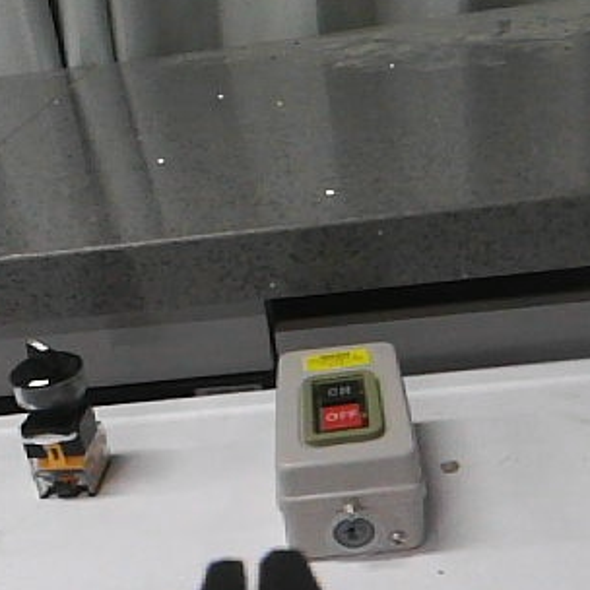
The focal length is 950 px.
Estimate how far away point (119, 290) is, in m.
0.505
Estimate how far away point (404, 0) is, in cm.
108.2
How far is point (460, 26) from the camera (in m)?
0.958
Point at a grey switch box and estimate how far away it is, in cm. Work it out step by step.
Location: (352, 488)
Edge pixels: (276, 458), (417, 444)
Apparent span = √((417 − 276)² + (458 − 444)²) = 142 px
Actual span ≈ 5.6 cm
Distance = focal length × actual span / apparent span = 950 × 5.6 / 142 = 37.5 cm
